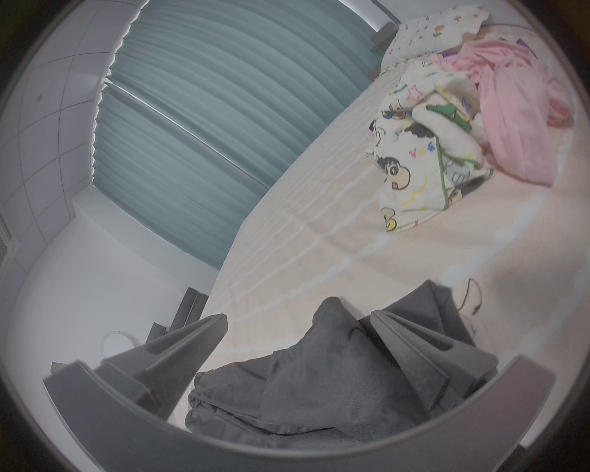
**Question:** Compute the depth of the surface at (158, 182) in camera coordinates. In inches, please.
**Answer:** around 52.3 inches

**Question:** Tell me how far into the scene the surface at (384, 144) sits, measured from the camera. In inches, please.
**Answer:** around 6.9 inches

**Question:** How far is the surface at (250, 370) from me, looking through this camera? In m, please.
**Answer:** around 0.203 meters

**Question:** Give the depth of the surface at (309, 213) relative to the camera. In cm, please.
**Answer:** around 36.3 centimeters

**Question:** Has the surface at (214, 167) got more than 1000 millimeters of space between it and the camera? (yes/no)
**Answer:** yes

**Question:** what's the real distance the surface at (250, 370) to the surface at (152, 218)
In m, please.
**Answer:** around 2.255 meters

